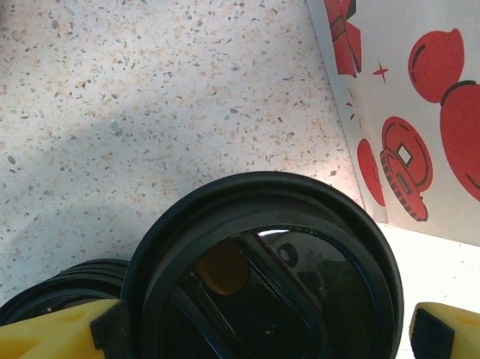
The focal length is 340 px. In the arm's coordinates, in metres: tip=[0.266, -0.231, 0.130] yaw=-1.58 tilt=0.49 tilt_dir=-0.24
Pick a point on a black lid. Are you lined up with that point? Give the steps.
Black lid: pixel (263, 303)
Spot straight below the gripper: (262, 300)
Gap right in the picture ≈ 0.001 m
Gap up in the picture ≈ -0.001 m
Picture right, in the arm's axes = (cos(yaw), sin(yaw)) = (cos(-1.58), sin(-1.58)) = (-0.009, -1.000)
Picture up, in the arm's axes = (-sin(yaw), cos(yaw)) = (1.000, -0.009)
Move = gap right * picture right + gap up * picture up = 0.001 * (-0.009, -1.000) + (-0.001) * (1.000, -0.009) = (-0.001, -0.001) m
Goal = tip + move = (0.266, -0.231) + (-0.001, -0.001) = (0.265, -0.232) m
Length of the move = sqrt((-0.001)^2 + (-0.001)^2) = 0.001 m
Lined up (within 0.02 m)? 0.001 < 0.02, so yes
